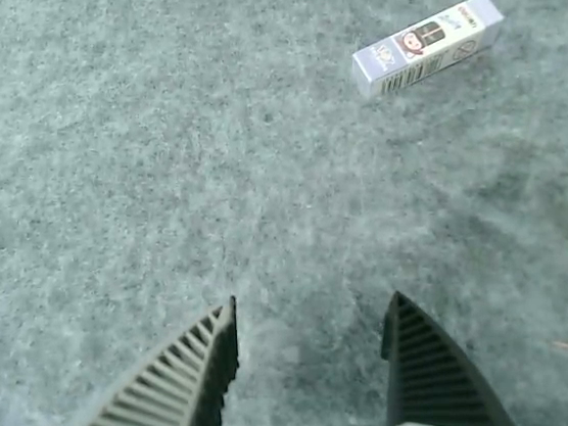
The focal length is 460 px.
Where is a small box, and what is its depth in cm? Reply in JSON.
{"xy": [453, 35], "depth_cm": 19.3}
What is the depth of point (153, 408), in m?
0.093
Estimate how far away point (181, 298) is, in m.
0.188
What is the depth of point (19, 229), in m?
0.208
